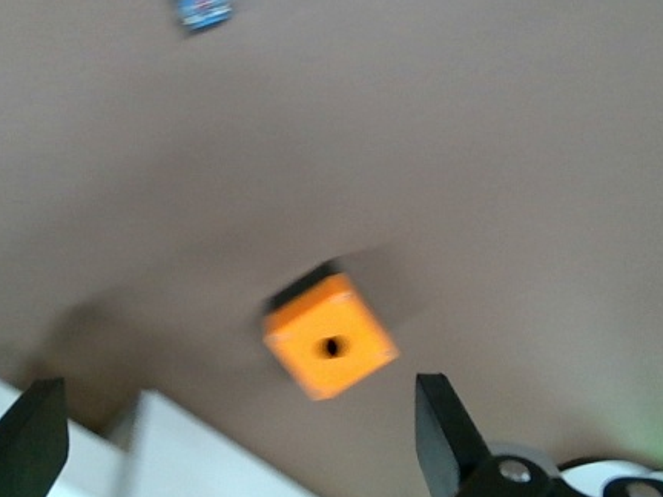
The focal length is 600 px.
Side of the orange box @ (330, 333) with respect to the end effector: left or right?
A: right
B: left
A
Compute the distance along the gripper's forward axis from the finger tips to the orange box @ (330, 333).
A: 561 mm
B: 308 mm
B
